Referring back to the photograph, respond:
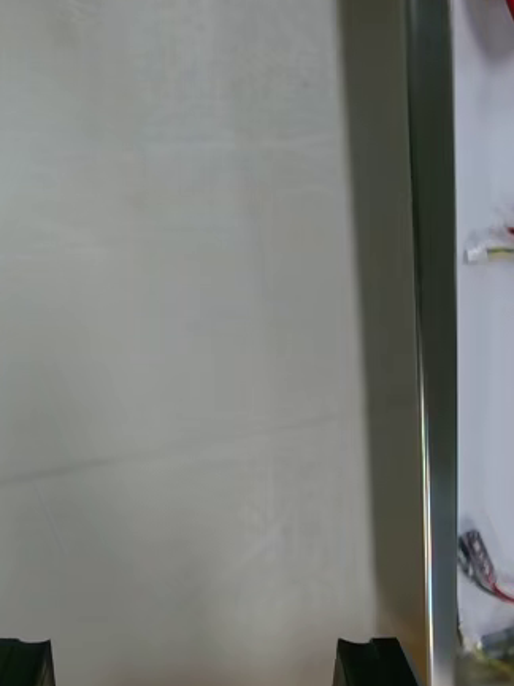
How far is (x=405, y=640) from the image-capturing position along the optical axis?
0.269m

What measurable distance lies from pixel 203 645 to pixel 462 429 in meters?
0.131

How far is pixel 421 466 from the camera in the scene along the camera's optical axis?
0.215 metres

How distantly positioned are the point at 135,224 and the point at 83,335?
3.8 cm

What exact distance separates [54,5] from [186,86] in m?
0.040

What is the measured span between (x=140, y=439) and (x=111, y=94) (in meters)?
0.108

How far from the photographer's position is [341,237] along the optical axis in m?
0.202

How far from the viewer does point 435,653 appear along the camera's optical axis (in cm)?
23.8

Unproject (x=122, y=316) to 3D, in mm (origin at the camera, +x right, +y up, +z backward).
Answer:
(-42, 8, -193)

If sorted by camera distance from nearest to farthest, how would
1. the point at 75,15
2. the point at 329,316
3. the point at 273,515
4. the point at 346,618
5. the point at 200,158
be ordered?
the point at 75,15
the point at 200,158
the point at 329,316
the point at 273,515
the point at 346,618

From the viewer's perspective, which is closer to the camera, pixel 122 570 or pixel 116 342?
pixel 116 342

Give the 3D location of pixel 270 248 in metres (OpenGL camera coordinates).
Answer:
(0.004, 0.029, -0.198)

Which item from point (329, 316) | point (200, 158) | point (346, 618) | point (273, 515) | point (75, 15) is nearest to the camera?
point (75, 15)

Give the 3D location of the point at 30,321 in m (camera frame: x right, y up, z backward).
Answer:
(-0.069, 0.007, -0.187)

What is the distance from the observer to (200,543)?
22.8 centimetres

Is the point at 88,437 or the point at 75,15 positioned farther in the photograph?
the point at 88,437

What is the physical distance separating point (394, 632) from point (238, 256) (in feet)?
0.576

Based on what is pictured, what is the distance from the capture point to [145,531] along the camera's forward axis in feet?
0.720

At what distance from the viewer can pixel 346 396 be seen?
0.222 m

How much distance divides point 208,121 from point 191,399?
0.287ft

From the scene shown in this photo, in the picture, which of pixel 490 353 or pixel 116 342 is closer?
pixel 116 342

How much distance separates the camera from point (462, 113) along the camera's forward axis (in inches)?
7.72

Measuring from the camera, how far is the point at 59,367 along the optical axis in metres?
0.194
